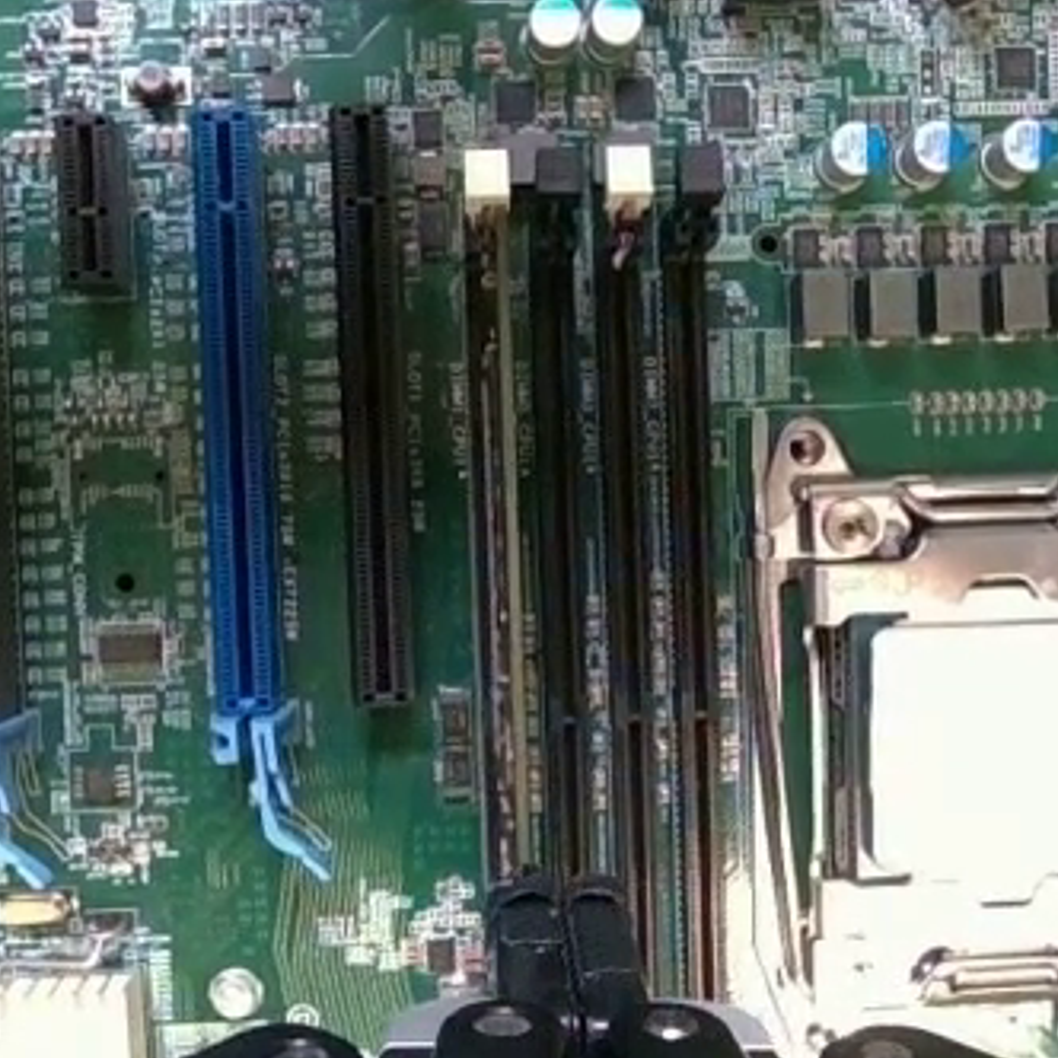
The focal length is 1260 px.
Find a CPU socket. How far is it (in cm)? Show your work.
Position in the image: (1002, 820)
Opposite edges: (993, 479), (1003, 1004)
Apparent span = √((1003 - 993)² + (1004 - 479)²) = 525 px
Physical span ≈ 8.3 cm
Distance from the camera = focal length · physical span / apparent span = 1260 · 8.3 / 525 = 19.9 cm
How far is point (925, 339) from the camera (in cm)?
19.6
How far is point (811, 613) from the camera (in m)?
0.193
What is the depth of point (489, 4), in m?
0.194
